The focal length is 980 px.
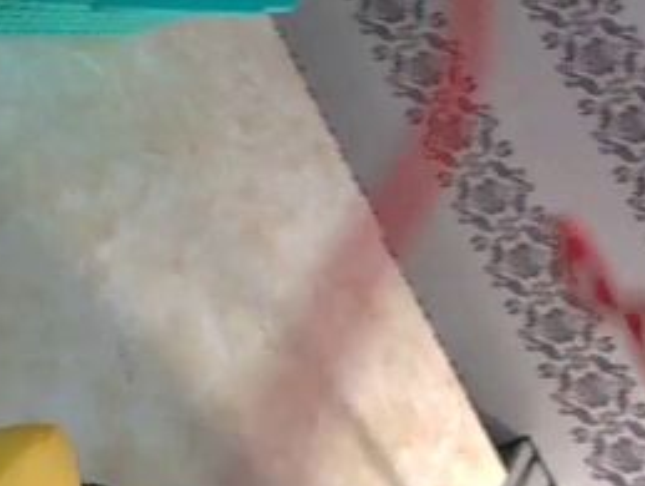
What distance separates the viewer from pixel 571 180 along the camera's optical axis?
0.77m

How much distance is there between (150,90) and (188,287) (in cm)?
12.8

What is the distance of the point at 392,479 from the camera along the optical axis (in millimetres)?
641

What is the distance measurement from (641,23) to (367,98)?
237mm

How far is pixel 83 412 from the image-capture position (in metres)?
0.46

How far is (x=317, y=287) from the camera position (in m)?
0.66

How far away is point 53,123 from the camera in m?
0.52

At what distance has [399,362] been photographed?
0.71 m

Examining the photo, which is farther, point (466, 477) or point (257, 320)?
point (466, 477)

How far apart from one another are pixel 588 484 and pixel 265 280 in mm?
375

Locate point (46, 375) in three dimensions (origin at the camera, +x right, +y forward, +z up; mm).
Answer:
(-119, 450, -56)

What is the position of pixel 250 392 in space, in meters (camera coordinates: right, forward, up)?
(-0.038, 0.562, -0.081)

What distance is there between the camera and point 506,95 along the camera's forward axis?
2.550 ft

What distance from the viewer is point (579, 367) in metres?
0.81

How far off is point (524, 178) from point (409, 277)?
13.5 cm

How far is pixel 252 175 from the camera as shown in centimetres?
65.6

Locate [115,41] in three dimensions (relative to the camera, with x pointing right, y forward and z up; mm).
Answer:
(-123, 590, 121)

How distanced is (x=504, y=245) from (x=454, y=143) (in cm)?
9.4

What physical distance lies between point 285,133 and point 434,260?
19.6 centimetres

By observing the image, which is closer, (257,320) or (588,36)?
(257,320)
